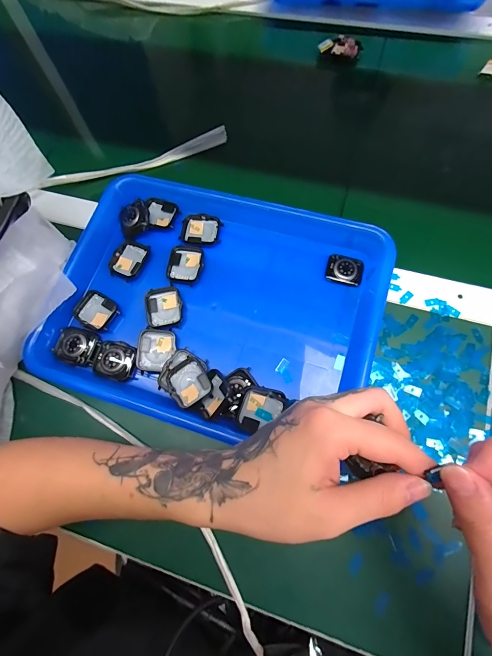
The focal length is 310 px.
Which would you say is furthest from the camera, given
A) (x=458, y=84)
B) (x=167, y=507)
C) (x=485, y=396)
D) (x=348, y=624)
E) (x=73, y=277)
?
(x=458, y=84)

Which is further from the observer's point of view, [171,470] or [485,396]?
[485,396]

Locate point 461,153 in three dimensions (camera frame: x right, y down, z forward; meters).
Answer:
(0.317, -0.256, 0.459)

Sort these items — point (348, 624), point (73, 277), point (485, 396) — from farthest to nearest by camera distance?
point (73, 277), point (485, 396), point (348, 624)

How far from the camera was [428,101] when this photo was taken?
45.0 cm

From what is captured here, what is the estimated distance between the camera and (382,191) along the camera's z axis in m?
0.530

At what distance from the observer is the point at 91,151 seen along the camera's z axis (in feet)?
2.726

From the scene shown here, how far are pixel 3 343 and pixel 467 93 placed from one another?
65.1cm

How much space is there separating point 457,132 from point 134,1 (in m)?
0.549

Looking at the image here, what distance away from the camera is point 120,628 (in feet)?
0.876

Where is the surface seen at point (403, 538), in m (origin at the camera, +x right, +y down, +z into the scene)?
(0.135, 0.181, 0.268)

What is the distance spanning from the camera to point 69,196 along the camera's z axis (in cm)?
44.3

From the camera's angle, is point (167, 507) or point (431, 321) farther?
point (431, 321)

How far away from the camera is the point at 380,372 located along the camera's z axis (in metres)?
0.310

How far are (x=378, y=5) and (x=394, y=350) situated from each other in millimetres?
509

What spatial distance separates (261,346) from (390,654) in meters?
0.272

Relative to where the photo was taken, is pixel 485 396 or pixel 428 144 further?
pixel 428 144

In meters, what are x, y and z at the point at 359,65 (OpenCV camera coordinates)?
(0.163, -0.377, 0.448)

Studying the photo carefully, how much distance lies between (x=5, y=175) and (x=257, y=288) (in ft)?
0.776

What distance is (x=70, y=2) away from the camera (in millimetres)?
542

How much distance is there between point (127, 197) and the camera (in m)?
0.371

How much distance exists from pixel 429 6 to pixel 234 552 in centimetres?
72.0

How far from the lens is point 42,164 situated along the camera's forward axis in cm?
23.0
